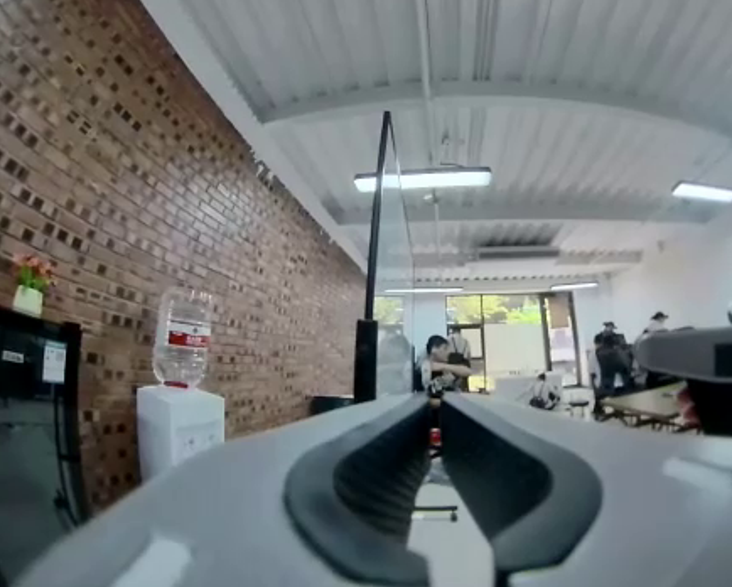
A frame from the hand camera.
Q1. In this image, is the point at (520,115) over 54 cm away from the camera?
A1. Yes

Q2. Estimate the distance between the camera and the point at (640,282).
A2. Roughly 283 cm

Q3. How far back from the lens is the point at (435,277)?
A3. Roughly 432 cm

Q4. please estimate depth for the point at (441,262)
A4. Roughly 366 cm

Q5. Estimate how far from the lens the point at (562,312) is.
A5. Roughly 391 cm

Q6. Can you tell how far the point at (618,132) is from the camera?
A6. Roughly 113 cm

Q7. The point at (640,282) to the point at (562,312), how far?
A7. Roughly 156 cm

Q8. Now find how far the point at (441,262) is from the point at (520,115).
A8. Roughly 246 cm

